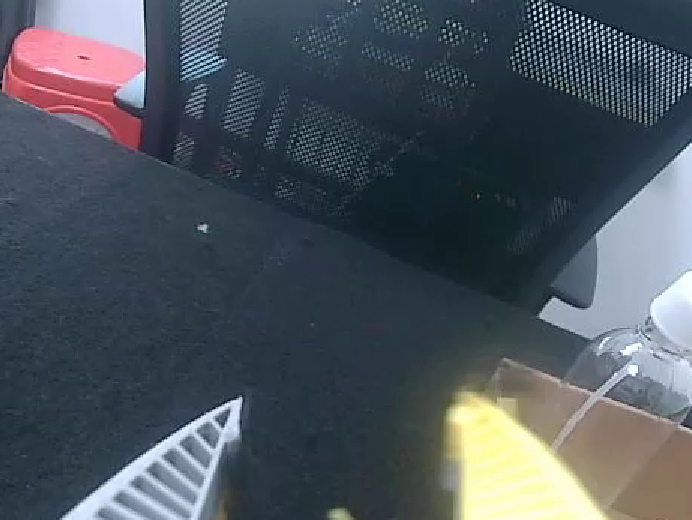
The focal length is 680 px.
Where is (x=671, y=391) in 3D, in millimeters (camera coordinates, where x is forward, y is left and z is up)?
(235, -111, -45)

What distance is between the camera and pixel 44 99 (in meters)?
1.365

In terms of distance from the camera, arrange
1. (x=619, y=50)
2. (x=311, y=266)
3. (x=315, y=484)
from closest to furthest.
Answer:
(x=315, y=484) < (x=311, y=266) < (x=619, y=50)

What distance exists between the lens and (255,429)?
281 mm

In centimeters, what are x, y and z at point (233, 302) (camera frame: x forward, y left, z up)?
(34.8, 5.8, -2.2)

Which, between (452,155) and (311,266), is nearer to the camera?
(311,266)

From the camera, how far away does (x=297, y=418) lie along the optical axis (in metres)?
0.296

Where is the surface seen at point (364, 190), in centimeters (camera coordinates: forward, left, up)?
(61.7, -1.6, 6.3)

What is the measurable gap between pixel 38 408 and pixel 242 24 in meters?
0.389

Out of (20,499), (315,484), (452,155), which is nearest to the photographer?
(20,499)

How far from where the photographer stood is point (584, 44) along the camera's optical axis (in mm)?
482

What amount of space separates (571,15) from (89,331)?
372 mm

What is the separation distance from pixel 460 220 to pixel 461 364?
258 millimetres

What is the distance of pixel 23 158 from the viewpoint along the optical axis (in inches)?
15.43

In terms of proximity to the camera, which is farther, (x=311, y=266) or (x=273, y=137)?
(x=273, y=137)

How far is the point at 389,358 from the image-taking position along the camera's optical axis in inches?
13.96

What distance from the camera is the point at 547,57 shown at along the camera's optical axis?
1.630 ft

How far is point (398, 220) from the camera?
24.72 inches

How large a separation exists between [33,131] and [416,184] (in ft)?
1.021

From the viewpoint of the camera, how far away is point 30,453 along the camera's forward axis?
23.7 centimetres

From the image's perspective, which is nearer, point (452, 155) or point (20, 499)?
point (20, 499)

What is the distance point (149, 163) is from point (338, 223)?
0.784 ft

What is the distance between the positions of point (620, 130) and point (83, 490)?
0.443 metres
